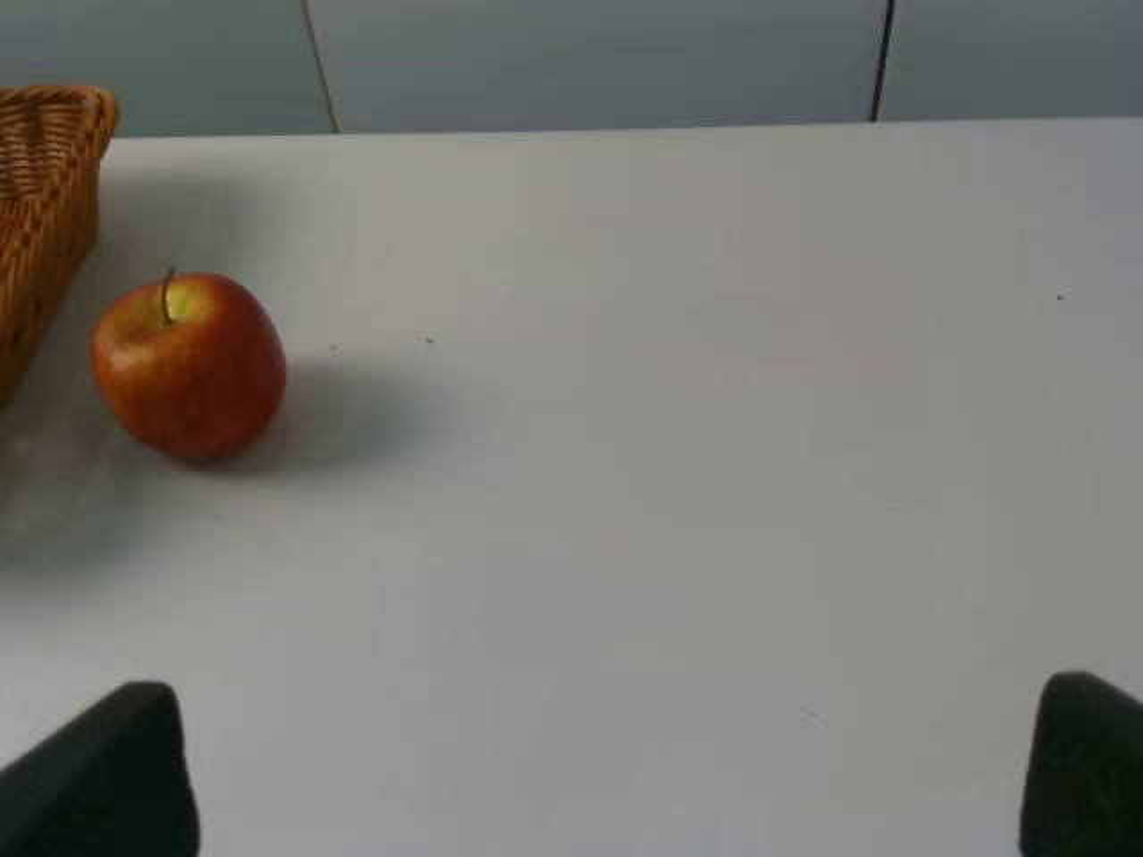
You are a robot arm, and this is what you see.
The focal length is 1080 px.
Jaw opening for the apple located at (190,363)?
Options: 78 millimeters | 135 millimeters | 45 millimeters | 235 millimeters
78 millimeters

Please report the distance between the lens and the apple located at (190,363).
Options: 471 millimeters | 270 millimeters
471 millimeters

